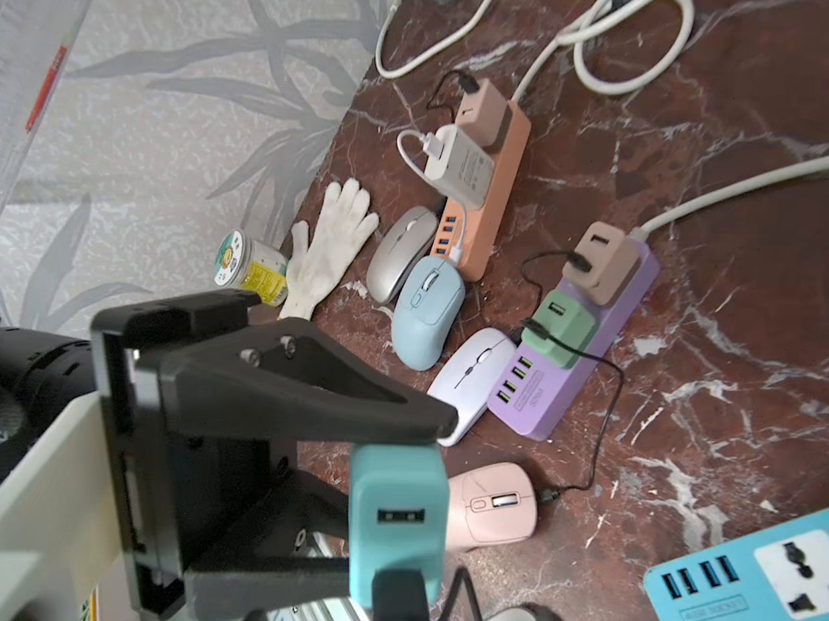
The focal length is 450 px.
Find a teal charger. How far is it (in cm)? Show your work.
Location: (397, 473)
Opposite edges: (349, 525), (446, 526)
Apparent size = sqrt((446 - 349)**2 + (526 - 525)**2) = 97 px
Actual size ~ 2.6 cm
Depth = focal length * actual size / apparent size = 450 * 2.6 / 97 = 12.1 cm
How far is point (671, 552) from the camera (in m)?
0.301
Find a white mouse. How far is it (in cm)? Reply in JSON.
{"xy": [468, 375], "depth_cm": 40.3}
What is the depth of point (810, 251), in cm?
28.7
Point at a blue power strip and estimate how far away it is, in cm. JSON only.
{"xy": [804, 591], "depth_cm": 23.5}
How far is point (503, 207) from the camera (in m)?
0.445
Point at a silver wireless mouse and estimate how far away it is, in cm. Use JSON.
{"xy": [406, 244], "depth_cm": 49.6}
